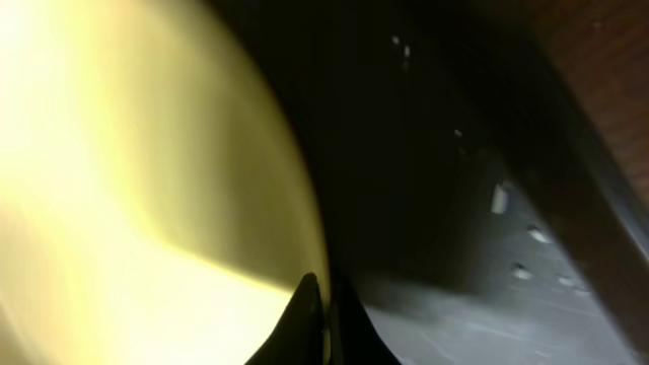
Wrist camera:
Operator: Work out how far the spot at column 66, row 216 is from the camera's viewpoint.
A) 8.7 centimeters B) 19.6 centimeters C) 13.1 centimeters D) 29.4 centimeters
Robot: C
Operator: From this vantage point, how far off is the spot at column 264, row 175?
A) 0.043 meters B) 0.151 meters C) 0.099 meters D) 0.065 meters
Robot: C
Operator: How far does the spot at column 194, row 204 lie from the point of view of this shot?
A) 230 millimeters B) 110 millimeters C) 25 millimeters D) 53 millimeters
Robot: B
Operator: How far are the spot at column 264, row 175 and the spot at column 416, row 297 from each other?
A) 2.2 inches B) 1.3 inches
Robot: A
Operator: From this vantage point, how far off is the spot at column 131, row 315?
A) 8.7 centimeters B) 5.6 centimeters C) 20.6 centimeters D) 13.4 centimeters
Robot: D
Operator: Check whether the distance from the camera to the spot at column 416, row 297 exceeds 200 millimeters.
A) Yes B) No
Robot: B
